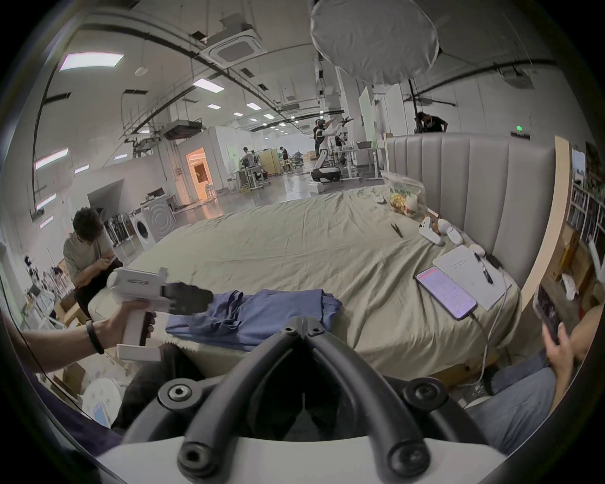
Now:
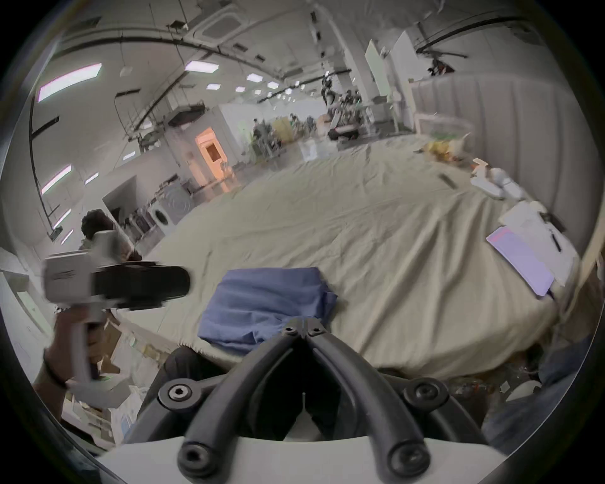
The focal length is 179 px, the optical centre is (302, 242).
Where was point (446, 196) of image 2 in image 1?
[391, 244]
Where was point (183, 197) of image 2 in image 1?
[166, 214]
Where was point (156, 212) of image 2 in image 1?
[138, 223]
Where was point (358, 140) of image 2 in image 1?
[339, 182]
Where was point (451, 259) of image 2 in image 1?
[380, 291]
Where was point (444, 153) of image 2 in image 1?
[401, 206]
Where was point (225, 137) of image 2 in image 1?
[215, 159]
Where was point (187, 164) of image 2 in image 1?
[174, 180]
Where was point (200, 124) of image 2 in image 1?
[193, 141]
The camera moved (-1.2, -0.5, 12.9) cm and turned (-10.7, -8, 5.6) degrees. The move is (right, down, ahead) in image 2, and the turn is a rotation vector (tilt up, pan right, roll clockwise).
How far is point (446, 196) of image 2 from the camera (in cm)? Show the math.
Match in image 1: (391, 244)
Lens distortion: too large to triangulate
Depth by eye ≈ 34.7 cm
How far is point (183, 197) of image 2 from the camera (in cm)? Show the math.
Match in image 1: (166, 214)
Lens distortion: too large to triangulate
Depth by eye ≈ 255.6 cm
